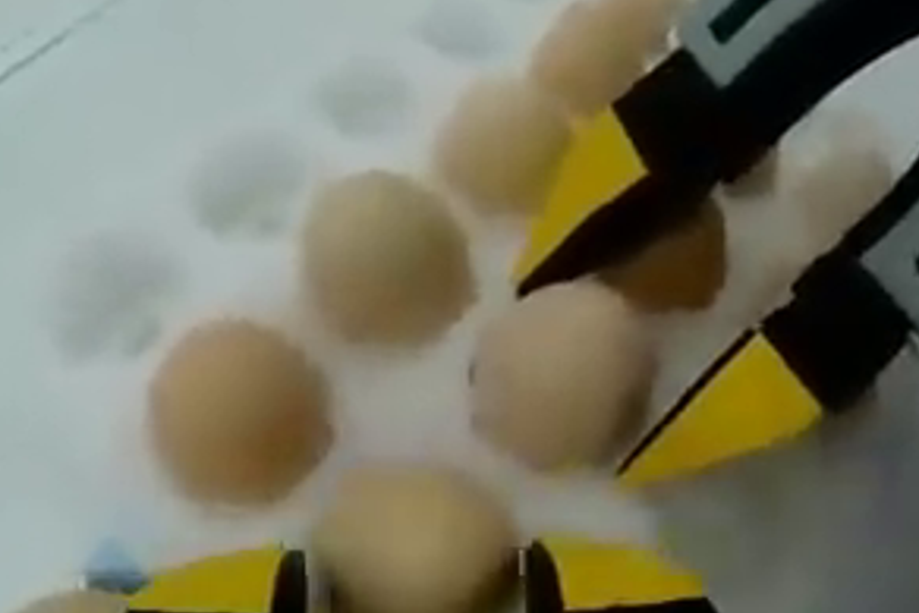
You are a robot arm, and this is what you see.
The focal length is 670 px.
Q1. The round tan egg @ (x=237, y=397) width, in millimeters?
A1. Looks like 39 mm.

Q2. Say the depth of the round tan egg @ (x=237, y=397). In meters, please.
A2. I'd say 0.133 m.

